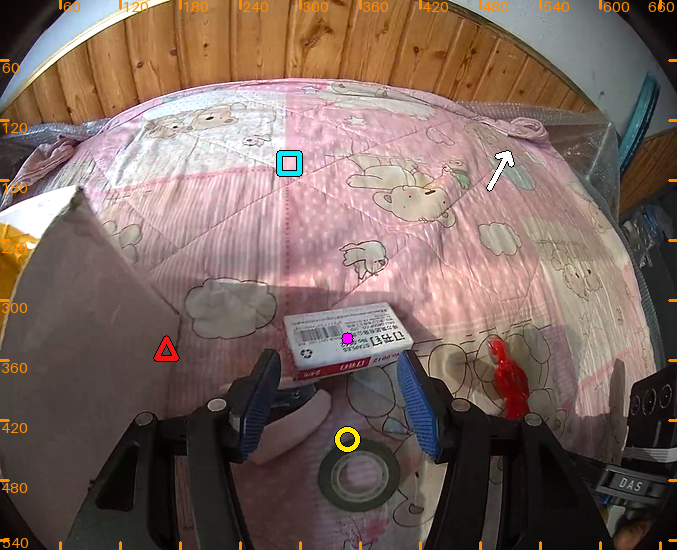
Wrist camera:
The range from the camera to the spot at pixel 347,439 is 13.4 cm.
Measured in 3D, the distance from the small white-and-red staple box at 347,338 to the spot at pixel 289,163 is 18.9 cm.
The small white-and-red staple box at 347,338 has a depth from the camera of 14.4 cm.
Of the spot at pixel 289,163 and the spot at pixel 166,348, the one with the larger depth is the spot at pixel 289,163.
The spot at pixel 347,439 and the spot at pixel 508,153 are 51.1 cm apart.
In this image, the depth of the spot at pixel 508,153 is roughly 36.0 cm.
